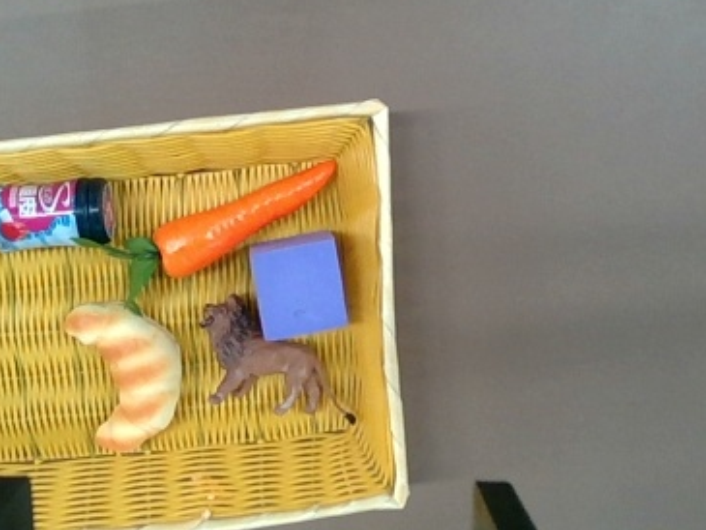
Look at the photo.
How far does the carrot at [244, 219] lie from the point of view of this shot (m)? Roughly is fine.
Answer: about 0.53 m
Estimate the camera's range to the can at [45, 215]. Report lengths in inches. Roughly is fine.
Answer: about 20 in
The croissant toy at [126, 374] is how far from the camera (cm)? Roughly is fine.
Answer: about 54 cm
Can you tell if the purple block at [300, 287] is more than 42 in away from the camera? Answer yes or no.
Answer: no
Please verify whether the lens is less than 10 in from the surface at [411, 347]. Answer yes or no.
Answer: no
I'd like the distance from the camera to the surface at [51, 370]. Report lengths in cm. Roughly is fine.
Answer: about 57 cm
